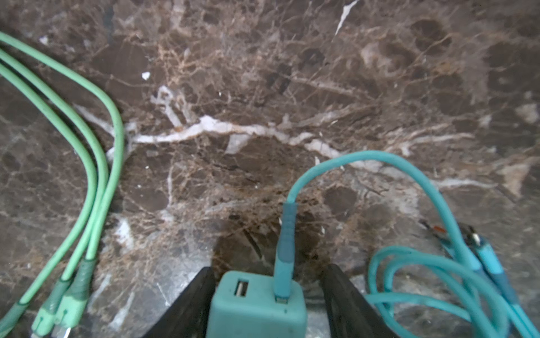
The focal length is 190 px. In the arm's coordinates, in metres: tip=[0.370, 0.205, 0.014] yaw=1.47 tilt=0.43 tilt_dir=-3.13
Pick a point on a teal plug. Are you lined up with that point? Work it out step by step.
Teal plug: at (251, 307)
Where the gripper would land: (270, 275)
Gap right in the image ≈ -0.006 m
Gap up in the image ≈ 0.001 m
Image right, in the arm's axes = (cos(yaw), sin(yaw)) = (cos(1.47), sin(1.47)) = (0.101, 0.995)
Image up, in the arm's axes = (-sin(yaw), cos(yaw)) = (-0.995, 0.101)
Move = gap right * image right + gap up * image up = -0.006 * (0.101, 0.995) + 0.001 * (-0.995, 0.101) = (-0.002, -0.006) m
New position = tip + move = (0.370, 0.205) + (-0.002, -0.006) = (0.368, 0.199) m
Distance to move = sqrt((-0.002)^2 + (-0.006)^2) = 0.006 m
Lined up (within 0.02 m)? 0.006 < 0.02, so yes
